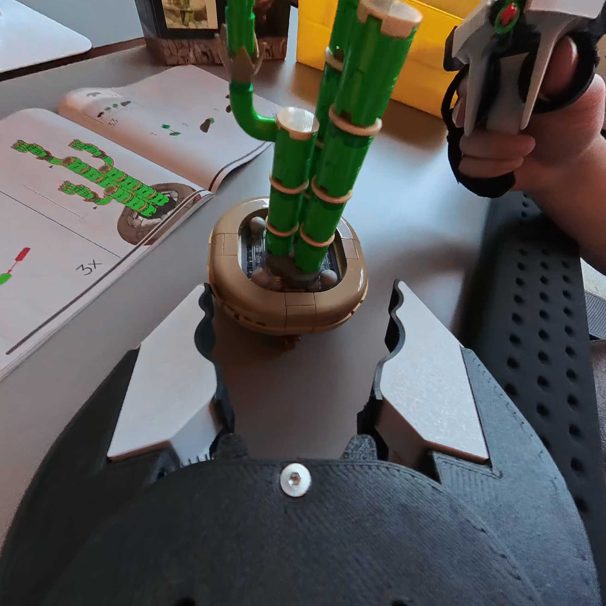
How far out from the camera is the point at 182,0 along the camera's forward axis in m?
0.293

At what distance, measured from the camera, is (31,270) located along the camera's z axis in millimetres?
168

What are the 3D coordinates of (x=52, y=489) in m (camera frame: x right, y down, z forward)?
(-0.052, 0.039, 0.053)

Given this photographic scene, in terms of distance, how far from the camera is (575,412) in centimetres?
17.1

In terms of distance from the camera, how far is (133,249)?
0.621ft

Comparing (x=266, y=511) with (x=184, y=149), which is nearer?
(x=266, y=511)

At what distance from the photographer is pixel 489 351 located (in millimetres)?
183

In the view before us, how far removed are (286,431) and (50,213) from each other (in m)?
0.232

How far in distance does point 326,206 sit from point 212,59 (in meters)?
0.407

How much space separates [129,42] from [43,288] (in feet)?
1.285

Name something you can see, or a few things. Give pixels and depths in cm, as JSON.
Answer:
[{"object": "open instruction booklet", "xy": [98, 183], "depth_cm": 20.7}, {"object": "dark box", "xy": [183, 29], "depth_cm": 31.1}, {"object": "rounded tan pot", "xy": [288, 305], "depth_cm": 13.3}, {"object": "yellow bin", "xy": [423, 49], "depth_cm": 34.8}]

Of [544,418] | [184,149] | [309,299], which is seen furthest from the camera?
[184,149]

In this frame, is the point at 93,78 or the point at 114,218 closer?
the point at 114,218

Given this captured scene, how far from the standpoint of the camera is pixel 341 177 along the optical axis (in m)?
0.094

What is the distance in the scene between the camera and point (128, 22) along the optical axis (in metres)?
0.366

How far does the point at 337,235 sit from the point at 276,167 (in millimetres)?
73

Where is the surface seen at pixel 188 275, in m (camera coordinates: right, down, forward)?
(-0.086, -0.021, 0.191)

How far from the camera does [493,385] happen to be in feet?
0.240
